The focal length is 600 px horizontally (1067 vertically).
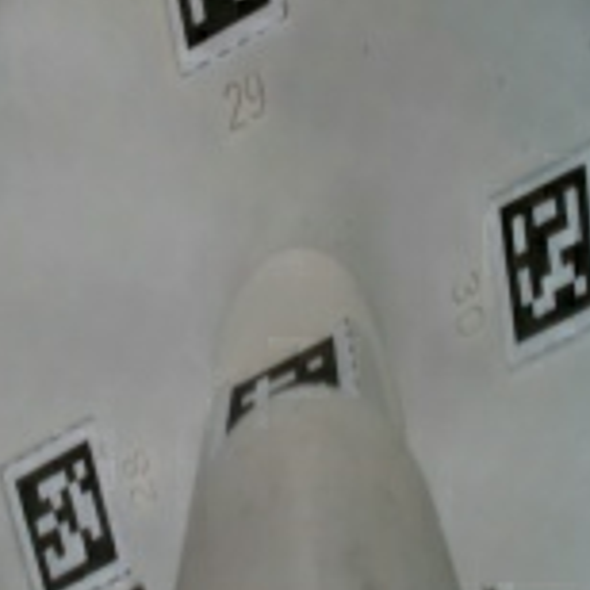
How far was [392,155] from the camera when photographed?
0.14 meters

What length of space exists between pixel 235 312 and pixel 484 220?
6.1cm

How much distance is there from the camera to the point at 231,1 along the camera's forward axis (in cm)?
13.7

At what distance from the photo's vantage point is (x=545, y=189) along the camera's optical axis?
146 mm

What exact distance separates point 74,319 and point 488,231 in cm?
10.0

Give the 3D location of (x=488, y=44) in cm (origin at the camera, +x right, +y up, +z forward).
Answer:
(4.4, 3.2, 14.1)

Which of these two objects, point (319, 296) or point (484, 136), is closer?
point (319, 296)

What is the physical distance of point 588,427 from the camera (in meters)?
0.15

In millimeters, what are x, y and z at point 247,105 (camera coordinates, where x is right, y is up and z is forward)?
(-11, 25, 141)

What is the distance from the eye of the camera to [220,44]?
5.45 inches

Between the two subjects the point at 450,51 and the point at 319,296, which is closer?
the point at 319,296

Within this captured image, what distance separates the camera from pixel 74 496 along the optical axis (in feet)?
0.50

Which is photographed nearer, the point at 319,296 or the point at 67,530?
the point at 319,296

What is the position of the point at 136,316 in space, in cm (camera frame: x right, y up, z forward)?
(-3.9, -0.3, 14.6)

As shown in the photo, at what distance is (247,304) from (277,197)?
0.64 inches

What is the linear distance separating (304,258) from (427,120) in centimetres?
3.4

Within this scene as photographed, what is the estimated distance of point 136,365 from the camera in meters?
0.15

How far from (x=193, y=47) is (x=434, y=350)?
71mm

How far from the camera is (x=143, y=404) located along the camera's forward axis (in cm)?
14.9

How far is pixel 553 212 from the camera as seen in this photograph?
14.7 cm
